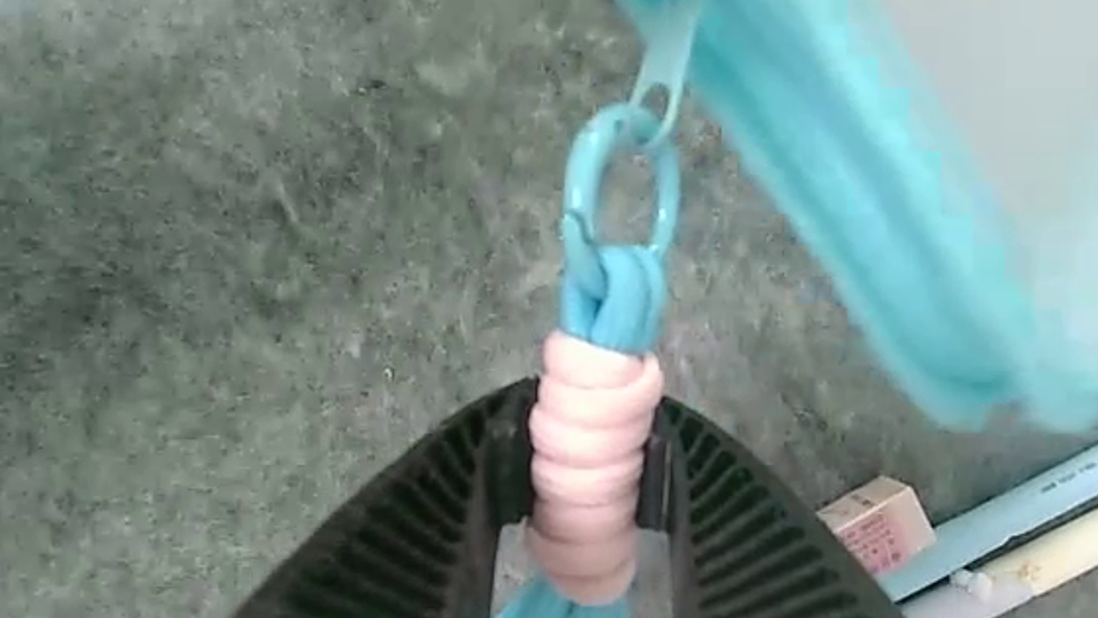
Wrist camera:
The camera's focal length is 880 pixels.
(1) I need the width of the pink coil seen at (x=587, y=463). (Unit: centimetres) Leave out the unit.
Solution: 1.5
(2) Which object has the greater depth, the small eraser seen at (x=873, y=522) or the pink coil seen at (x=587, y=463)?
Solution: small eraser
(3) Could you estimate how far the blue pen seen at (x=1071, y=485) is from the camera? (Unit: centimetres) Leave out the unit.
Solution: 23.2
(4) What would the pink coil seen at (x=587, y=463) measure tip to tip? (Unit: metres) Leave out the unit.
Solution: 0.036
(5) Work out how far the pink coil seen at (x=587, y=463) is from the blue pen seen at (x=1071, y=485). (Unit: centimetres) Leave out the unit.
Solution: 16.6
